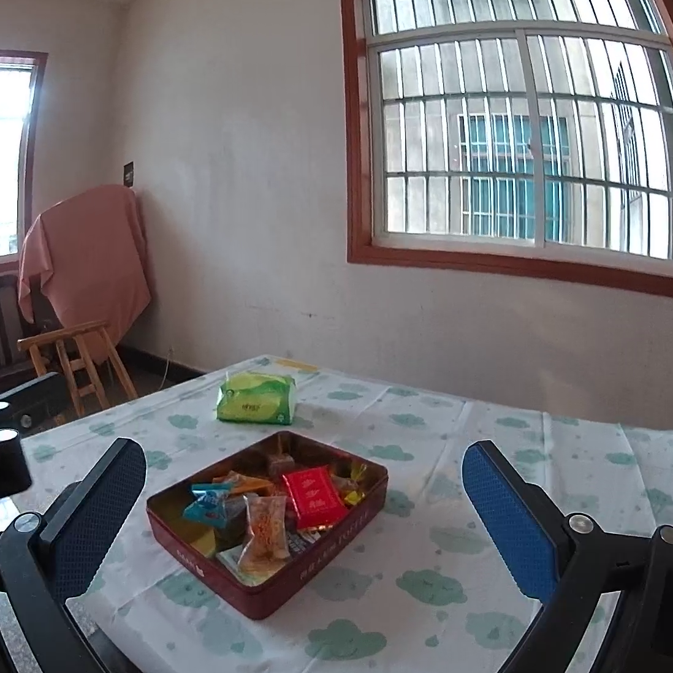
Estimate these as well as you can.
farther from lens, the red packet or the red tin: The red packet
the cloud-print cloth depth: 31.6 centimetres
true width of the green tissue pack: 9.2 centimetres
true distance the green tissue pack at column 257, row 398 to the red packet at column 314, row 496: 27.1 centimetres
